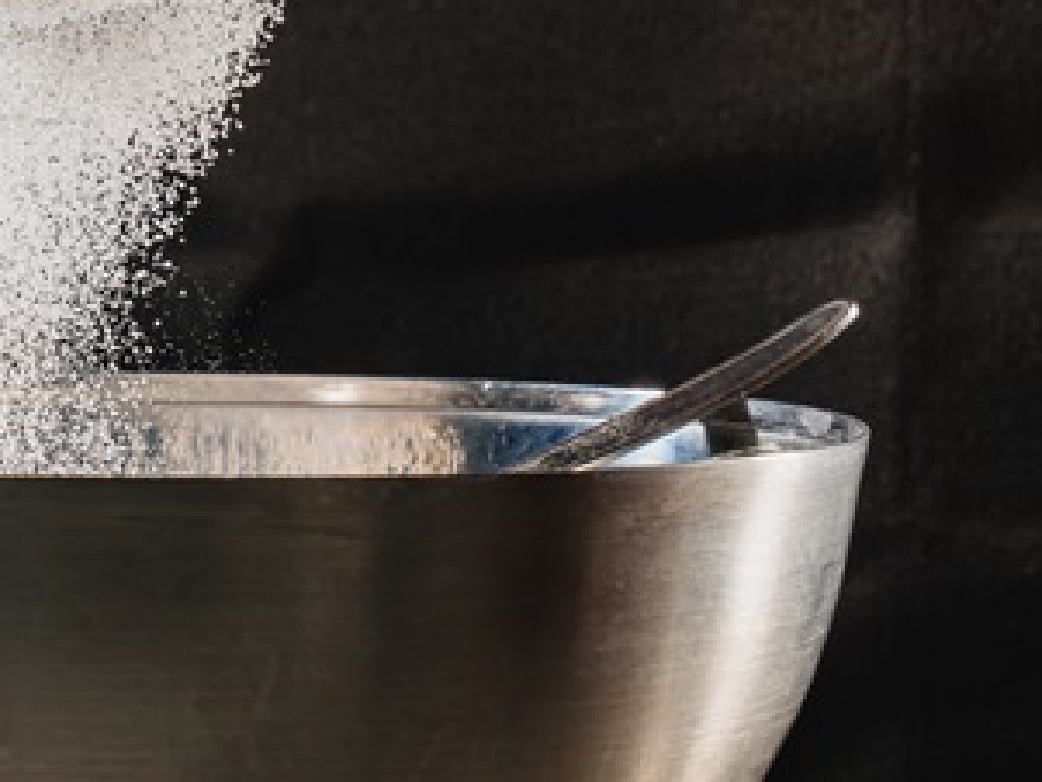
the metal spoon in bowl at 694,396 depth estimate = 74.1 cm
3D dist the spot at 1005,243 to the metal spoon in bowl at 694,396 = 28.8 cm
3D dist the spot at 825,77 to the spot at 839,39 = 0.9 cm
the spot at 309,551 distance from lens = 64.3 cm
